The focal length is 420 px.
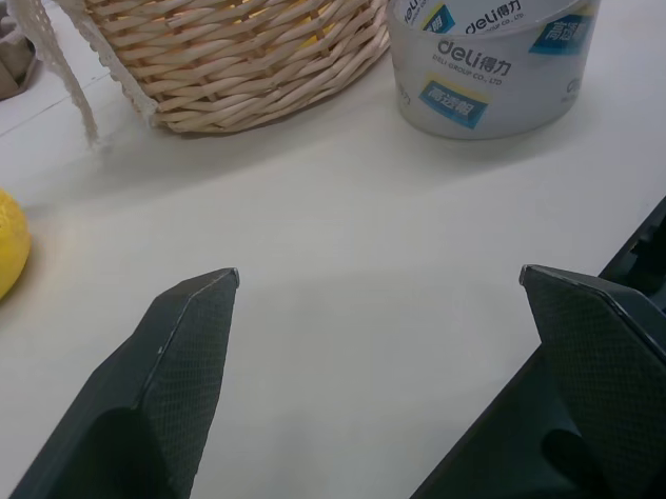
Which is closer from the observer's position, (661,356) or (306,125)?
(661,356)

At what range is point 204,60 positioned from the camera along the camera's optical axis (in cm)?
20.8

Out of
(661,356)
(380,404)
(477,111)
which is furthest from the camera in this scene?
(477,111)

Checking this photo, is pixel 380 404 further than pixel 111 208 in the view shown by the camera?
No

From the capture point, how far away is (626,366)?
0.217 ft

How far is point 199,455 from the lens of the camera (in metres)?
0.07

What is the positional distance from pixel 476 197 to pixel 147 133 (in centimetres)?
20.4

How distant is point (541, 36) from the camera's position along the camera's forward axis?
0.492 feet

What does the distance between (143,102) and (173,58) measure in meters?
0.04

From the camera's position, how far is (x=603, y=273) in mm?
125

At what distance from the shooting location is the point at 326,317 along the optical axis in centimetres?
13.6

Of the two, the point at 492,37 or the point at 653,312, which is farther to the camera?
the point at 492,37

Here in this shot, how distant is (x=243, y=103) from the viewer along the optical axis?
223 millimetres

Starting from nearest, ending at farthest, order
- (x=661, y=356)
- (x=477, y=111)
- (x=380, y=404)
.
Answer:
(x=661, y=356)
(x=380, y=404)
(x=477, y=111)

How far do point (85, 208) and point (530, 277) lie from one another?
0.704 feet

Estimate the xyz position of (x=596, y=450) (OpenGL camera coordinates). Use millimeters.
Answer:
(47, -36, -73)

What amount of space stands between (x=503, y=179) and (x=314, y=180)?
0.260 feet

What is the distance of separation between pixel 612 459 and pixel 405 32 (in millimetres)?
164

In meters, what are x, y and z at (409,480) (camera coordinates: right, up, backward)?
(0.019, -0.058, -0.102)

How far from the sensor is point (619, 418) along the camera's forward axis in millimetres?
69

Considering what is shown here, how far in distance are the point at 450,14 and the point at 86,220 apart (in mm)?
212

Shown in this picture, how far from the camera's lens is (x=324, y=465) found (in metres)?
0.11

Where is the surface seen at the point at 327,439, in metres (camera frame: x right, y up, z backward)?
(-0.002, -0.052, -0.112)
